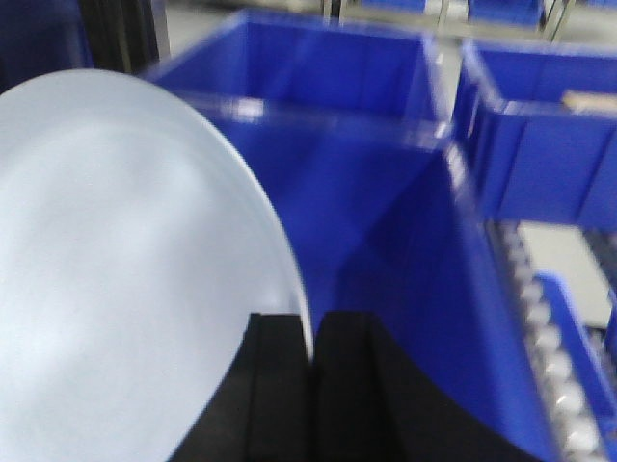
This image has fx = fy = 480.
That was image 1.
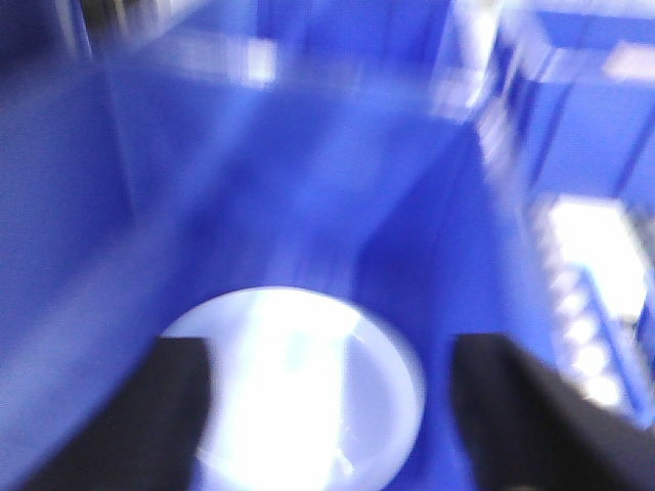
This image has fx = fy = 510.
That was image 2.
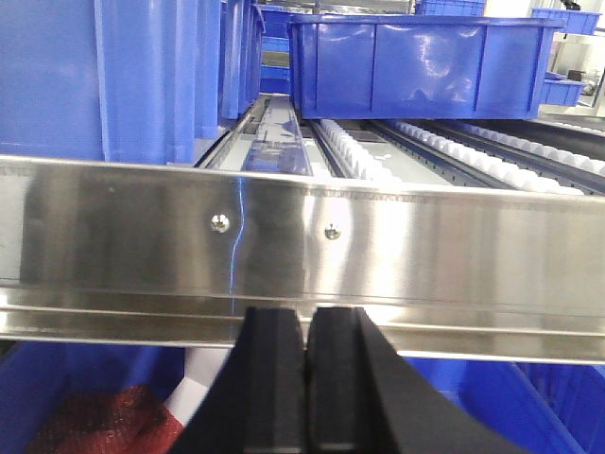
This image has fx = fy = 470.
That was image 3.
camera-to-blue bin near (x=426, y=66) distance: 85.5 cm
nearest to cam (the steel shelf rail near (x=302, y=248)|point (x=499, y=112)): the steel shelf rail near (x=302, y=248)
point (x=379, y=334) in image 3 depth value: 9.6 cm
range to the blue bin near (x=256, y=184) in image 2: 47.6 cm
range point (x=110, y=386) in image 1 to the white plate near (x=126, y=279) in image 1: 3.8 cm
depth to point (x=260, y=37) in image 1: 87.9 cm
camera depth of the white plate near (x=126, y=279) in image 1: 15.9 cm
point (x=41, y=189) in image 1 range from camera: 16.1 cm
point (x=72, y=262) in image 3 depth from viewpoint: 23.6 cm
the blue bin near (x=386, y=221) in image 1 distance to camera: 51.7 cm
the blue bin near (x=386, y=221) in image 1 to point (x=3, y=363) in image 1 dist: 40.2 cm
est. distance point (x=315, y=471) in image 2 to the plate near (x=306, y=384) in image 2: 6.8 cm
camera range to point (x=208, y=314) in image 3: 25.1 cm
